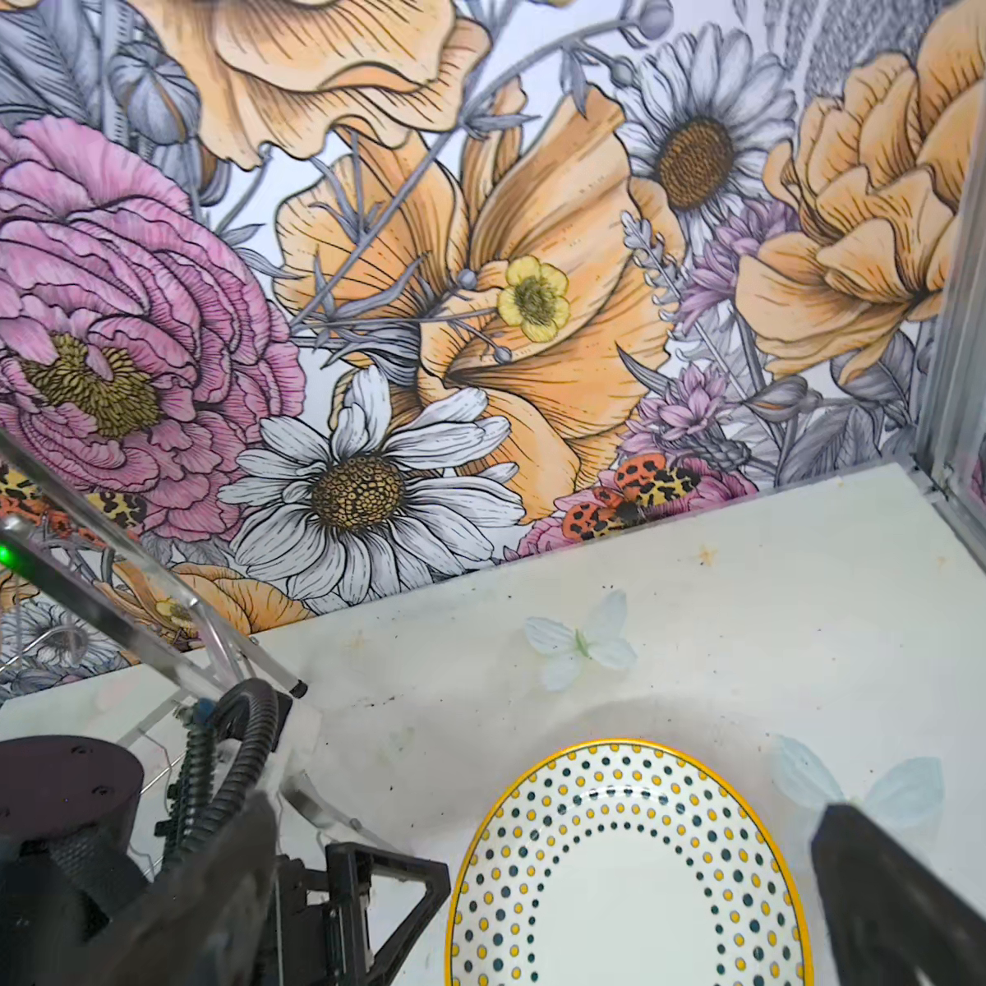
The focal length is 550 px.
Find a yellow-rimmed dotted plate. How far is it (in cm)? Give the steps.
Pixel: (624, 877)
Endpoints: (463, 862), (784, 862)
Apparent span = 784 - 463 = 321 px
True span: about 20.5 cm
Distance from the camera = focal length * true span / apparent span = 550 * 20.5 / 321 = 35.1 cm
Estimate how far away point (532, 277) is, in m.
0.439
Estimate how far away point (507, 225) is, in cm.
41.2
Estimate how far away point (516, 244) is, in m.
0.421
